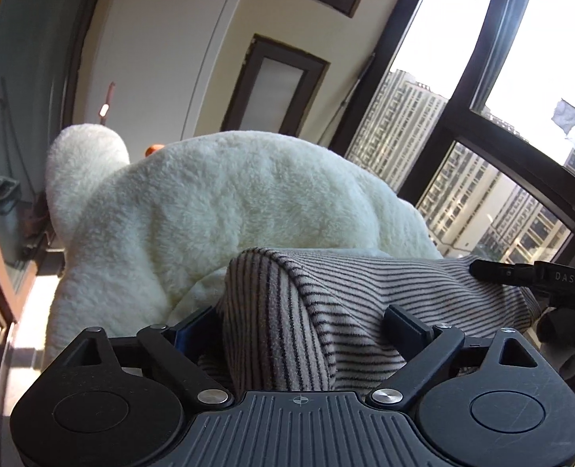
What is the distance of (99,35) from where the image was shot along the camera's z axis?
0.966 metres

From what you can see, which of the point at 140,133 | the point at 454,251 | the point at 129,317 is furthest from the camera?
the point at 140,133

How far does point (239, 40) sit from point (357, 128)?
2.742 feet

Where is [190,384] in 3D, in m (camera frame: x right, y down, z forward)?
(-0.025, 0.038, 0.066)

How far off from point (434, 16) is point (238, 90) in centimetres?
115.3

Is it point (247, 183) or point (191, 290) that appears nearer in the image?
point (191, 290)

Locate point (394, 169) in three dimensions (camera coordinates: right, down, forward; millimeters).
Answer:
(515, -309, 1345)

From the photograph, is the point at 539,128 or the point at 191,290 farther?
the point at 539,128

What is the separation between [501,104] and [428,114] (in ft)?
1.262

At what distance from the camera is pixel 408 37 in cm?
130.5

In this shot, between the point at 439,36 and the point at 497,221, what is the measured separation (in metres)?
0.980

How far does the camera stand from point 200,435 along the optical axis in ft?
0.156

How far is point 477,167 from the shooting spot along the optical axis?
913 millimetres

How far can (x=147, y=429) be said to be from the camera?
4.7 centimetres

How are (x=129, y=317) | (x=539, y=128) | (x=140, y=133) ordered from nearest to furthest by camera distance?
(x=129, y=317), (x=539, y=128), (x=140, y=133)

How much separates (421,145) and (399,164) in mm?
160

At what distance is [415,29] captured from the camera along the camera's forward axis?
49.31 inches

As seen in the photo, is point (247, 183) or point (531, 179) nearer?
point (247, 183)

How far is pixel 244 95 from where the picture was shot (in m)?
1.452

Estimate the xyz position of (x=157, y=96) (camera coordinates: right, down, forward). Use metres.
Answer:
(-0.661, -0.689, 1.279)

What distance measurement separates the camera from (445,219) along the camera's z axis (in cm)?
105.3

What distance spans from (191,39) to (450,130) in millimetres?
1231

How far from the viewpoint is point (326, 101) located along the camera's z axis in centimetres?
155.6
